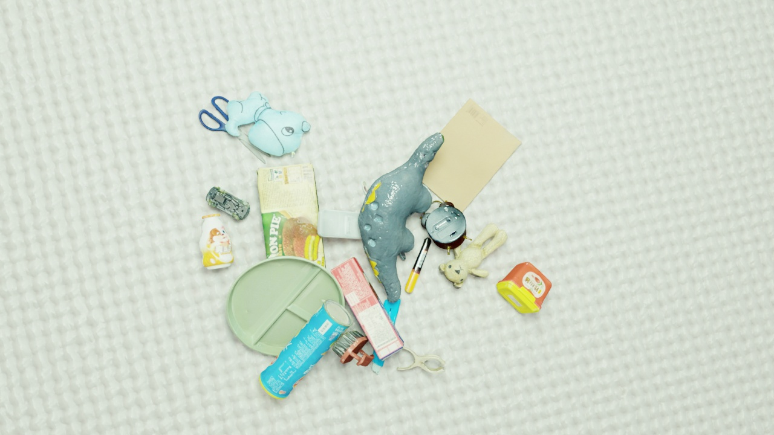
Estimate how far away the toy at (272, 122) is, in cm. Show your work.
Edge pixels: (227, 104), (300, 144)
Real size across the view ≈ 17.0 cm
Apparent size = √((300 - 227)² + (144 - 104)²) = 83 px
Focal length ≈ 550 px
Distance from the camera = focal length × real size / apparent size = 550 × 17.0 / 83 = 112.7 cm
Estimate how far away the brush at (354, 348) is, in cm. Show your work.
Edge pixels: (337, 355), (373, 355)
Real size across the view ≈ 7.1 cm
Apparent size = 373 - 337 = 36 px
Distance from the camera = focal length × real size / apparent size = 550 × 7.1 / 36 = 108.5 cm
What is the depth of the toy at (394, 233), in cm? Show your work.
Edge pixels: (442, 134), (387, 299)
Real size across the view ≈ 34.6 cm
Apparent size = √((442 - 387)² + (299 - 134)²) = 174 px
Distance from the camera = focal length × real size / apparent size = 550 × 34.6 / 174 = 109.4 cm
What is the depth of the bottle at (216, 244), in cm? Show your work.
Edge pixels: (209, 214), (219, 268)
Real size across the view ≈ 11.0 cm
Apparent size = √((219 - 209)² + (268 - 214)²) = 55 px
Distance from the camera = focal length × real size / apparent size = 550 × 11.0 / 55 = 110.0 cm
